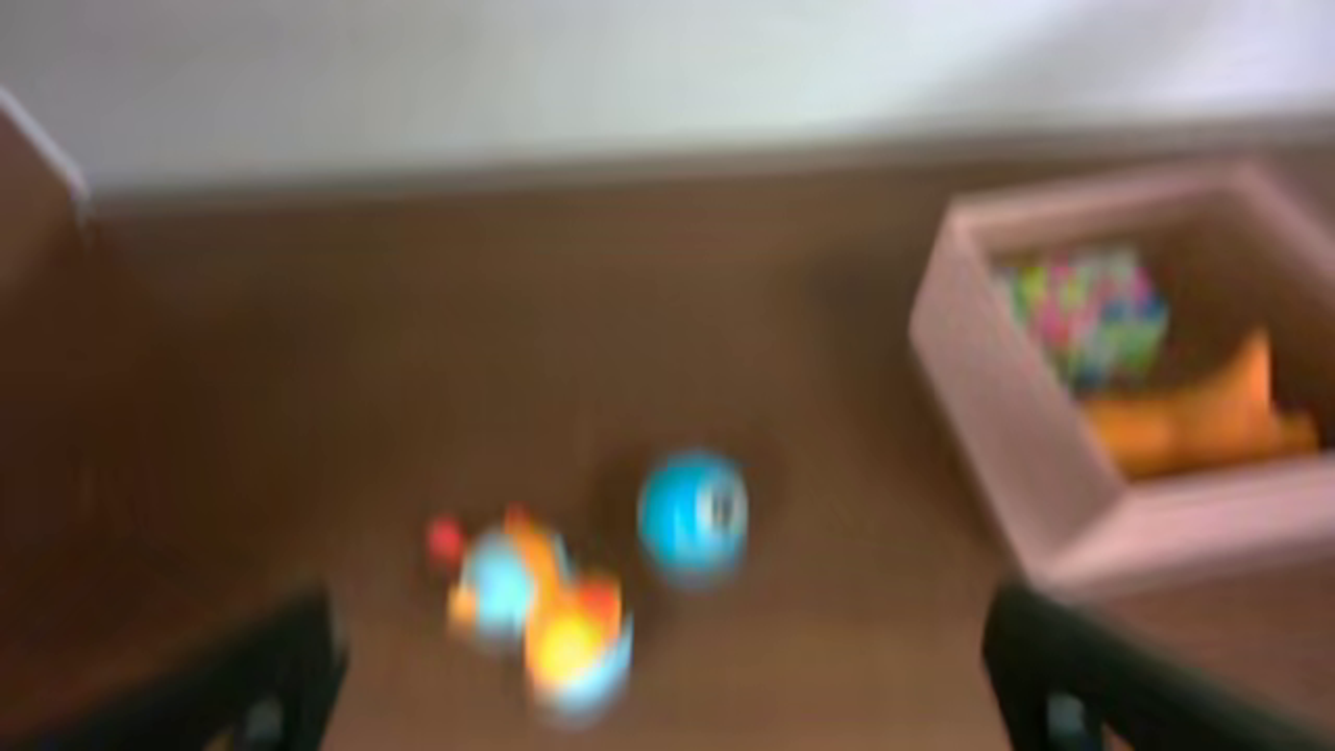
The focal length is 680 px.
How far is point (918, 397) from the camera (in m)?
0.436
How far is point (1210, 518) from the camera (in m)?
0.301
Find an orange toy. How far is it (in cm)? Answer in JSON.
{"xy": [1202, 426], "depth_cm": 34.9}
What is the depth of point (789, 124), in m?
0.589
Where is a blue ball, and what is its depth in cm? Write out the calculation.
Position in the image: (693, 499)
Edge pixels: (639, 516), (745, 516)
Size in pixels = 745 - 639 = 106 px
Actual size ≈ 5.3 cm
Distance from the camera = focal length * actual size / size in pixels = 680 * 5.3 / 106 = 34.0 cm
